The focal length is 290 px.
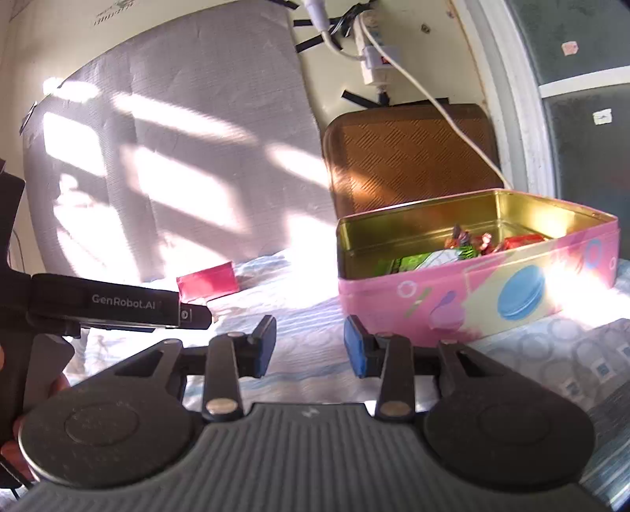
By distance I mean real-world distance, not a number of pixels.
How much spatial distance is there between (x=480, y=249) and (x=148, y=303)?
0.331 meters

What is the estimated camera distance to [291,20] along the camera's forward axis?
0.454 metres

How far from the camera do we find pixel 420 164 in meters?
0.505

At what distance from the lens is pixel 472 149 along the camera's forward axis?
49.7 centimetres

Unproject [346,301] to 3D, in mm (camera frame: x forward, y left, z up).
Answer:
(213, -29, -35)

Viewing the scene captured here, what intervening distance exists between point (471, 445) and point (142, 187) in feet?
2.098

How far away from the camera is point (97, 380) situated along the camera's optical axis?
0.054 metres

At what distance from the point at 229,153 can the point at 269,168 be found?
0.276 ft

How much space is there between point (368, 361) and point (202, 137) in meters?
0.538

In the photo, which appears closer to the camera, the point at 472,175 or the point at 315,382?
the point at 315,382

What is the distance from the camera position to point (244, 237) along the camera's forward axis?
56.3 centimetres

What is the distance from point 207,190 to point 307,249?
0.224 m

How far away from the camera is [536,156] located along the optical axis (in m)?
0.413

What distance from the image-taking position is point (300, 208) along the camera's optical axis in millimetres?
547

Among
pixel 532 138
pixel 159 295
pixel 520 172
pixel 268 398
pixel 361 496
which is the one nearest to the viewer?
pixel 361 496

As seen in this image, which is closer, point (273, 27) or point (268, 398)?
point (268, 398)

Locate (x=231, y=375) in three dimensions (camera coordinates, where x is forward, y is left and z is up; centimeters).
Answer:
(7.0, 2.0, -3.1)

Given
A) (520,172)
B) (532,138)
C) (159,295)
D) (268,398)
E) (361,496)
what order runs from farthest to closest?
(520,172) > (532,138) > (268,398) > (159,295) > (361,496)

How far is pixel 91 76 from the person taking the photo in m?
0.449

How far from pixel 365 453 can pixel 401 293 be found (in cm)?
16.6

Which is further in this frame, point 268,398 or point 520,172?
point 520,172

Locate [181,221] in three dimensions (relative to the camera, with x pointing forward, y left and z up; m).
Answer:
(0.554, 0.253, 0.065)

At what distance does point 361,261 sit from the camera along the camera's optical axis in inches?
18.43
